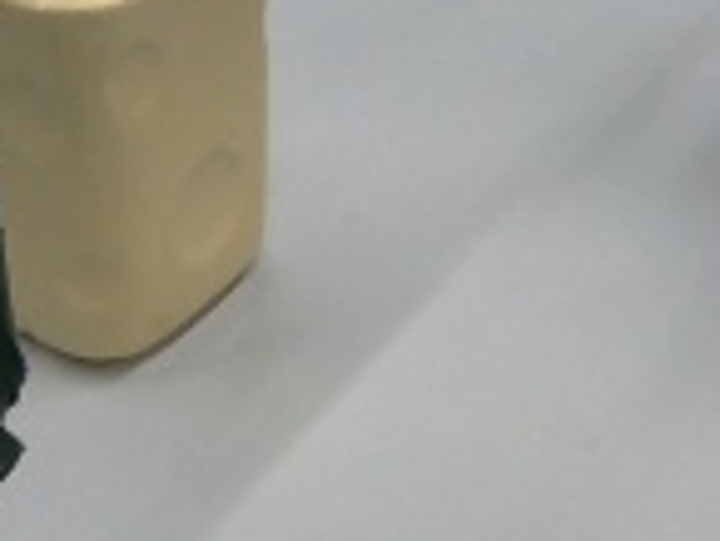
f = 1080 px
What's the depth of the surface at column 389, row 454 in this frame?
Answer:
Depth: 0.285 meters.
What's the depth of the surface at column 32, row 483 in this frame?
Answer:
Depth: 0.271 meters.
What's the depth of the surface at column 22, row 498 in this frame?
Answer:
Depth: 0.268 meters.
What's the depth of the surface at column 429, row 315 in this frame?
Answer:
Depth: 0.332 meters.
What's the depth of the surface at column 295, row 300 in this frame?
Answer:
Depth: 0.335 meters.
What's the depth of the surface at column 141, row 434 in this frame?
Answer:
Depth: 0.286 meters.
